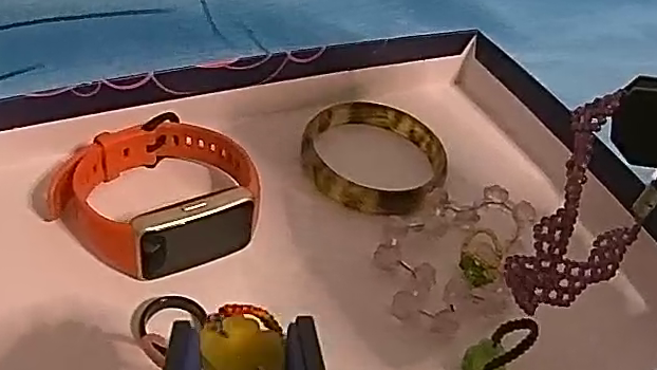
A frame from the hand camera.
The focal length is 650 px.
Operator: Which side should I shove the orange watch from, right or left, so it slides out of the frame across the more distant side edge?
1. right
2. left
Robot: 2
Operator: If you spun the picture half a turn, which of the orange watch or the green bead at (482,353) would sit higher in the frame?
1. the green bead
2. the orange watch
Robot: 1
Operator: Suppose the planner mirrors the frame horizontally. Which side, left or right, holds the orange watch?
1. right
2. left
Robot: 1
